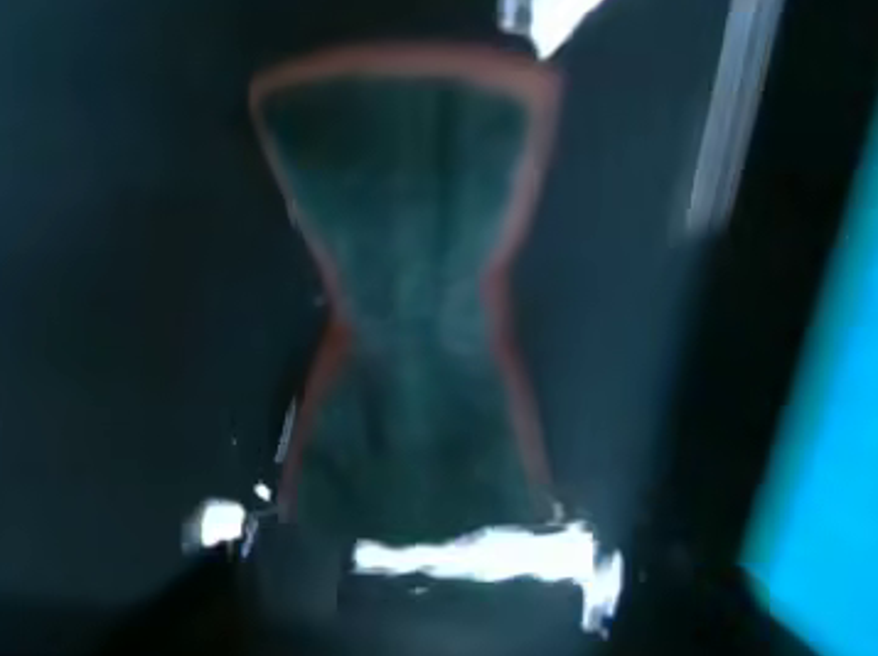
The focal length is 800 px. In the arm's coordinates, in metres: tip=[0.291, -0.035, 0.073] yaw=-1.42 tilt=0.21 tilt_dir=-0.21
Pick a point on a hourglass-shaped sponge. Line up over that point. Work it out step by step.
Hourglass-shaped sponge: pixel (409, 273)
Going straight down, the gripper lands at: (429, 380)
Gap right in the picture: about -0.004 m
Gap up in the picture: about 0.022 m
Picture right, in the arm's axes = (cos(yaw), sin(yaw)) = (cos(-1.42), sin(-1.42)) = (0.150, -0.989)
Picture up, in the arm's axes = (-sin(yaw), cos(yaw)) = (0.989, 0.150)
Move = gap right * picture right + gap up * picture up = -0.004 * (0.150, -0.989) + 0.022 * (0.989, 0.150) = (0.021, 0.007) m
Target = tip + move = (0.291, -0.035) + (0.021, 0.007) = (0.312, -0.028) m
Length of the move = sqrt(0.021^2 + 0.007^2) = 0.022 m
Lined up to begin with (within 0.02 m)? 0.022 >= 0.02, so no
